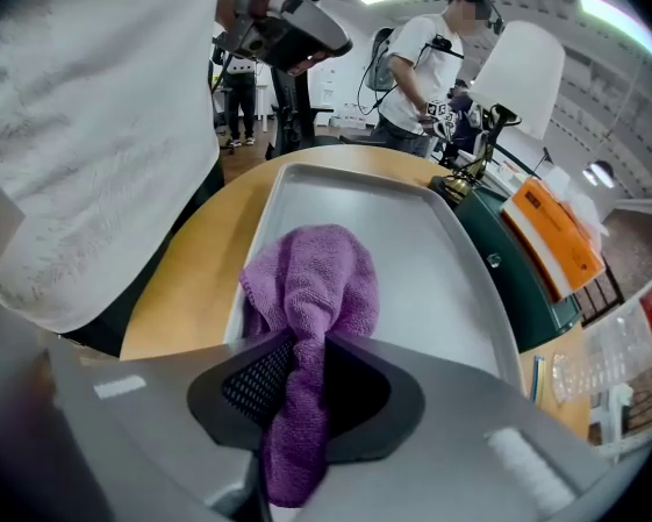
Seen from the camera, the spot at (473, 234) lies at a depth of 23.2 cm.
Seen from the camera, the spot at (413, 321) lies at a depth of 14.5 cm.
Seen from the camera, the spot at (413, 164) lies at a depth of 43.0 cm.
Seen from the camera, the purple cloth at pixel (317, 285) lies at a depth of 10.7 cm.
